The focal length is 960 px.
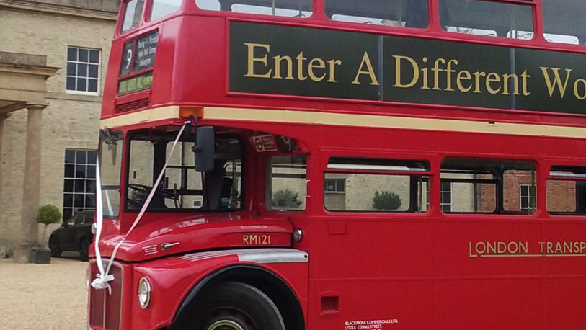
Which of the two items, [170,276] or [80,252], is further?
[80,252]

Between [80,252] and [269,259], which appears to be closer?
[269,259]

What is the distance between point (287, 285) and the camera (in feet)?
27.2

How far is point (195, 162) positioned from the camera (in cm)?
763

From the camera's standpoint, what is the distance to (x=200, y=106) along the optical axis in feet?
26.6

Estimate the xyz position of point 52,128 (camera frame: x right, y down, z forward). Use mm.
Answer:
(-7166, -1095, 29352)

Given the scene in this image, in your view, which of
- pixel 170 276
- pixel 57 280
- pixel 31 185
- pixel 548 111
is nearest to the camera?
pixel 170 276

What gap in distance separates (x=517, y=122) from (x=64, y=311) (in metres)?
8.14

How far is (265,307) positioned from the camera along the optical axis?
320 inches

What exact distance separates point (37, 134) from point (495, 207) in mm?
19442

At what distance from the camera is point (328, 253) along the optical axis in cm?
851

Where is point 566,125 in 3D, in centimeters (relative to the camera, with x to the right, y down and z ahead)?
(273, -39, 946)

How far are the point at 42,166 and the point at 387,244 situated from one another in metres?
22.1

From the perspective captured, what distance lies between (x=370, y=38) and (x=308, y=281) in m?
2.27

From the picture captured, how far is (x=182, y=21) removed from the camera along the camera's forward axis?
26.7 feet

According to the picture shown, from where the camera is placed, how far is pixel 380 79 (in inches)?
346

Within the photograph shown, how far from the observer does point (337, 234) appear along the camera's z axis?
8550mm

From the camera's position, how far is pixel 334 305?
8.52 metres

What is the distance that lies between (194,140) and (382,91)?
189 cm

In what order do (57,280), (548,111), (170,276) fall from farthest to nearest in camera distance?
1. (57,280)
2. (548,111)
3. (170,276)

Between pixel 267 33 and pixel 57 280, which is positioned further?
pixel 57 280

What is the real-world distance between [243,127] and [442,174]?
2015 millimetres

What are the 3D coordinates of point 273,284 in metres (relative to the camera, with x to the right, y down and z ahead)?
(-0.17, 1.03, 8.35)
